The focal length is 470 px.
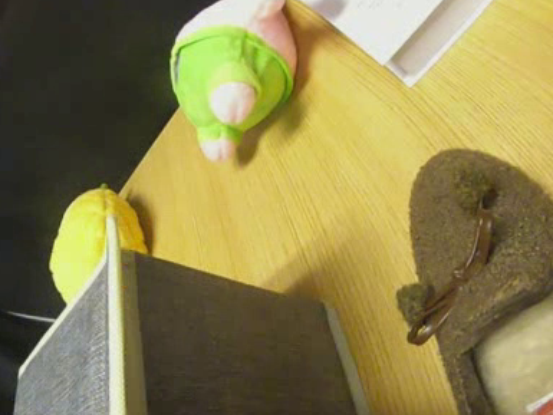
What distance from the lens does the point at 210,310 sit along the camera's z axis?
221 millimetres

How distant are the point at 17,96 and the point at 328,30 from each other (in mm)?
527

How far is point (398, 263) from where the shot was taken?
29.5cm

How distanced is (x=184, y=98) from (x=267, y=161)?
4.15 inches

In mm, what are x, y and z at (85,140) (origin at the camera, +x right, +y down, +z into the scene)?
(-326, -141, 769)

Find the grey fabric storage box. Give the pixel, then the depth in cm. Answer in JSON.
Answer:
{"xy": [254, 378], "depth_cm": 20.9}

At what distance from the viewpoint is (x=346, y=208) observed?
0.350 m

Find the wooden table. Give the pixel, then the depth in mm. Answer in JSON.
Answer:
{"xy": [335, 187], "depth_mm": 369}

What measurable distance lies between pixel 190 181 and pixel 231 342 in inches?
15.13

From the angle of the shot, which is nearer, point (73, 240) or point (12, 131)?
point (73, 240)

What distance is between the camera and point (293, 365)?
0.774 ft

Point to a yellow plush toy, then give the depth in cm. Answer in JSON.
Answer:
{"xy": [88, 236], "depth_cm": 52.6}

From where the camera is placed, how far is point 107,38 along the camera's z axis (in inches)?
25.49

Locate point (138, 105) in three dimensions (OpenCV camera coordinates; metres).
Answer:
(-0.220, -0.199, 0.747)

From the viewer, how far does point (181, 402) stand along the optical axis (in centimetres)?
16.7

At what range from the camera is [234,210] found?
468 millimetres

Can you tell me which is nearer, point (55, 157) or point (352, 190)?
point (352, 190)

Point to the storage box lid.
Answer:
(66,378)

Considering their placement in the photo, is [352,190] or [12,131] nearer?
[352,190]

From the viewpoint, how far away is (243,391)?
0.643ft

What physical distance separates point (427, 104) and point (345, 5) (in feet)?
0.418
